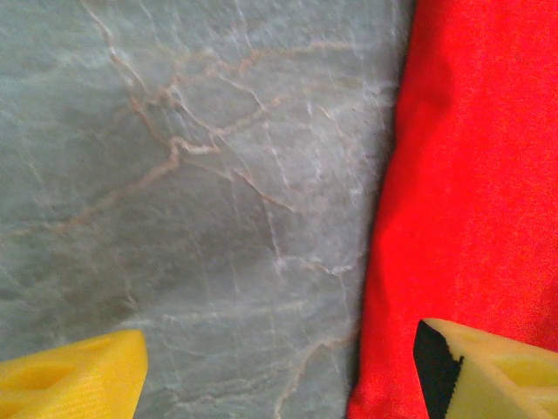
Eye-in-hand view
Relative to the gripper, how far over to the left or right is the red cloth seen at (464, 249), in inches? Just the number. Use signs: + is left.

-3.2

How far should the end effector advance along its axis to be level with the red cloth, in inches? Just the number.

2.3

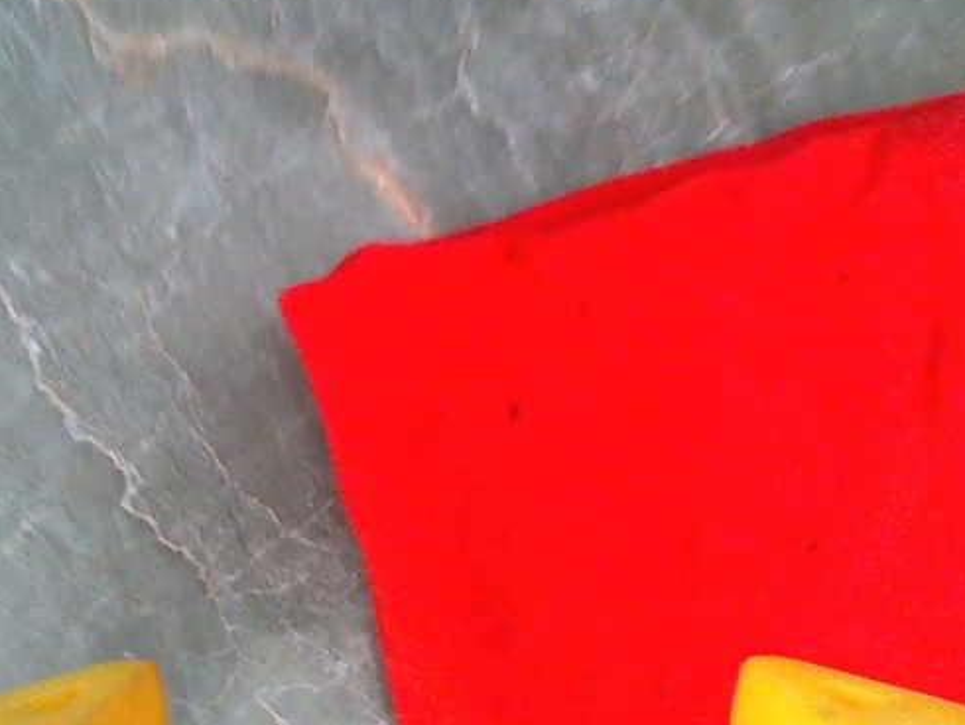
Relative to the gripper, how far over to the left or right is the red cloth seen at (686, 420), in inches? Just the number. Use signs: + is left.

-2.3

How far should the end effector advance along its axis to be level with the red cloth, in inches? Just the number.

3.9

